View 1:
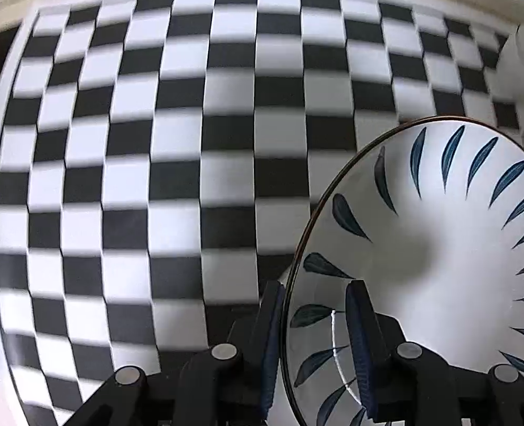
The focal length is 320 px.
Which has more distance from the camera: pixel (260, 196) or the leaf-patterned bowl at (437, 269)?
pixel (260, 196)

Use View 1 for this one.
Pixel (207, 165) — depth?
about 256 mm

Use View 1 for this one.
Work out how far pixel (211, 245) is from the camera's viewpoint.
about 250 mm

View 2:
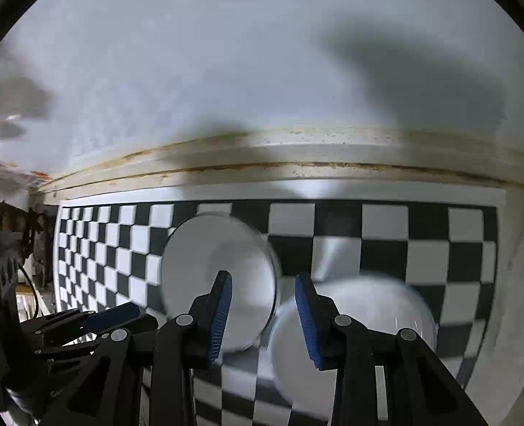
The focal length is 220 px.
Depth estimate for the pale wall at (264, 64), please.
about 107 mm

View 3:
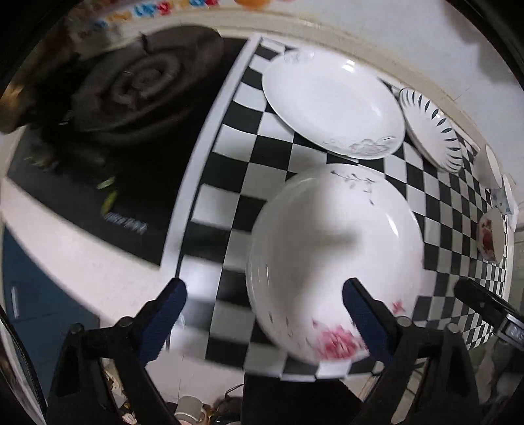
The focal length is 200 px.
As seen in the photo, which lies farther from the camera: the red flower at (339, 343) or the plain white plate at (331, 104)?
the plain white plate

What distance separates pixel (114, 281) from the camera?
about 126 mm

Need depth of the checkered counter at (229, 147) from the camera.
about 150 mm

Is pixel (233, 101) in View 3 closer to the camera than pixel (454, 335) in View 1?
no

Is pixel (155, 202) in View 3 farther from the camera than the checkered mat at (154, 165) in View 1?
no

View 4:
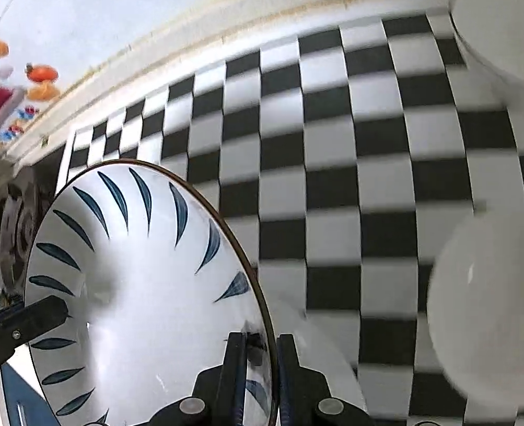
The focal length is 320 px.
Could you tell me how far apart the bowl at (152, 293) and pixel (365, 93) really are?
about 210 mm

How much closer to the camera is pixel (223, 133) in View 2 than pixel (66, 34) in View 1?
69 mm

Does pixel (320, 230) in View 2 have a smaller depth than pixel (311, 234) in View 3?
no

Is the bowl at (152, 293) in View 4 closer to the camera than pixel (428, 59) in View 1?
yes

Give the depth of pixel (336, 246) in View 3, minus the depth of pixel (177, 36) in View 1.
-119 mm

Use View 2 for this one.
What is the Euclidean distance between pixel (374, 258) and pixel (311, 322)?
about 115 mm

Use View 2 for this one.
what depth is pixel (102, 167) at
about 288 mm

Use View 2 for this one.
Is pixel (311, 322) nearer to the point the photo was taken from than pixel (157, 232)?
yes

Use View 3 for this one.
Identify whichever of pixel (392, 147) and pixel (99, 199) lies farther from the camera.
pixel (392, 147)

